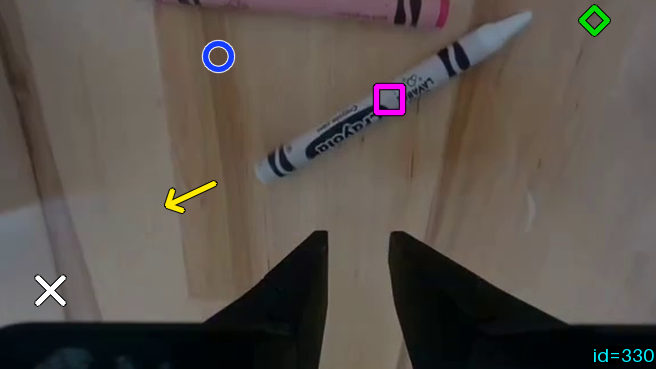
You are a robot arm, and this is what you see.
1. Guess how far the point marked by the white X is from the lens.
It's 6.4 inches away.
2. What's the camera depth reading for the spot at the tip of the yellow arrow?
The spot at the tip of the yellow arrow sits about 5.5 inches away.
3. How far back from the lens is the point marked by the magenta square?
It's roughly 4.4 inches from the lens.
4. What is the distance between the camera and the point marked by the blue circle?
It's roughly 4.6 inches from the lens.
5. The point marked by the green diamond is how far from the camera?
Around 4.1 inches.
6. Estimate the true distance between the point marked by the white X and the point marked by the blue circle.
5.2 inches or so.
